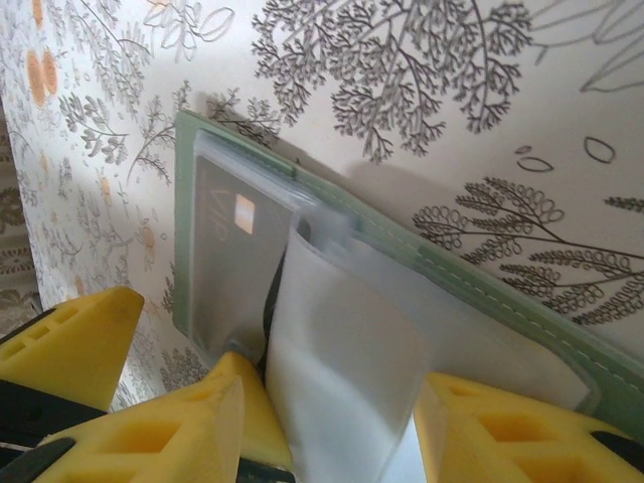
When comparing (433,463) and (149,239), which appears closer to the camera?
(433,463)

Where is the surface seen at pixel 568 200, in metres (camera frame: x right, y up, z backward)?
(0.044, 0.007, -0.071)

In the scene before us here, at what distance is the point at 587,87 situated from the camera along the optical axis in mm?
66

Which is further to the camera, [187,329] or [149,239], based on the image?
[149,239]

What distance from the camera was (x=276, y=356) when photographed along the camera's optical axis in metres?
0.120

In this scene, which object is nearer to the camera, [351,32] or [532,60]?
[532,60]

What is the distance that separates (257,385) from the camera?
0.130 m

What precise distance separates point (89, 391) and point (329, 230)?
162 mm

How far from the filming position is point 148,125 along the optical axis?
0.180 m

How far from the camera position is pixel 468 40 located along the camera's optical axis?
0.077 meters

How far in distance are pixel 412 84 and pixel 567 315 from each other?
0.058 m

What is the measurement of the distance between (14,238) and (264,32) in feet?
1.768

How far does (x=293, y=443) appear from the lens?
121mm

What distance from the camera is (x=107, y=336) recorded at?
190 mm

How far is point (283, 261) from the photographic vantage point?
112 millimetres

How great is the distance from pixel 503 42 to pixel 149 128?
0.157 m

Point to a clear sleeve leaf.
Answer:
[342, 362]

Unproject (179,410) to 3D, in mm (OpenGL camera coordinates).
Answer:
(-27, -31, -73)
